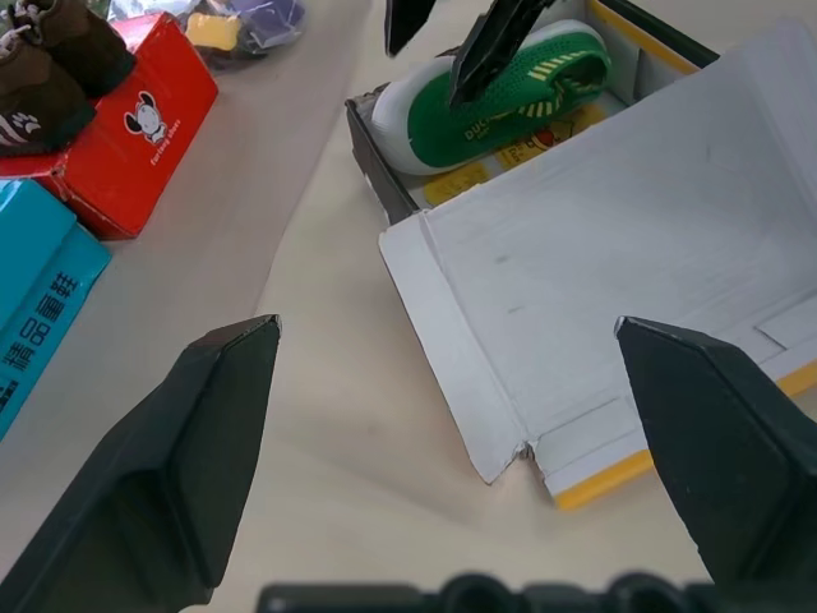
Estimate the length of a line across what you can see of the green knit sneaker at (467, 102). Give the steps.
Real size ≈ 13.6 cm
Opposite edges: (378, 143), (602, 42)
Apparent size = √((602 - 378)² + (143 - 42)²) = 246 px
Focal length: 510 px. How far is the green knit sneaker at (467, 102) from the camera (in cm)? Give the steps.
Depth = focal length × real size / apparent size = 510 × 13.6 / 246 = 28.2 cm
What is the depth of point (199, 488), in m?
0.066
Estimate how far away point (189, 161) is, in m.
0.413
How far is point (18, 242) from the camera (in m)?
0.313
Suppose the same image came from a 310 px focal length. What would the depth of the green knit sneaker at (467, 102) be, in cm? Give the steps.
Depth = focal length × real size / apparent size = 310 × 13.6 / 246 = 17.1 cm
